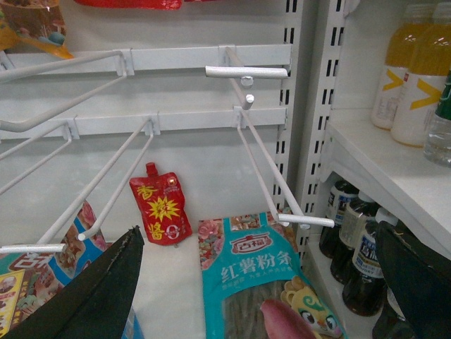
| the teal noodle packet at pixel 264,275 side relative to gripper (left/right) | right |
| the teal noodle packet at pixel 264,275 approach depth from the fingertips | 9.3 inches |
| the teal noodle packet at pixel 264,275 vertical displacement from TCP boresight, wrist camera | 11.6 inches down |
